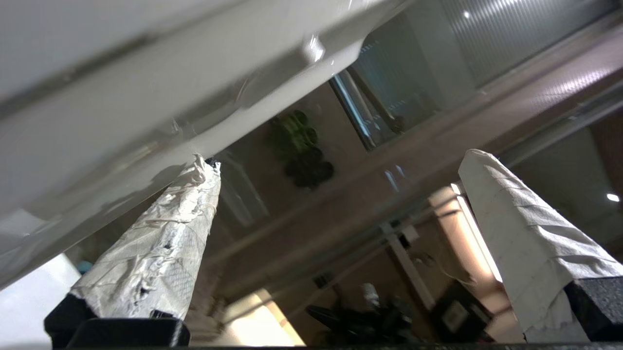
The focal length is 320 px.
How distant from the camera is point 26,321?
13.83 inches
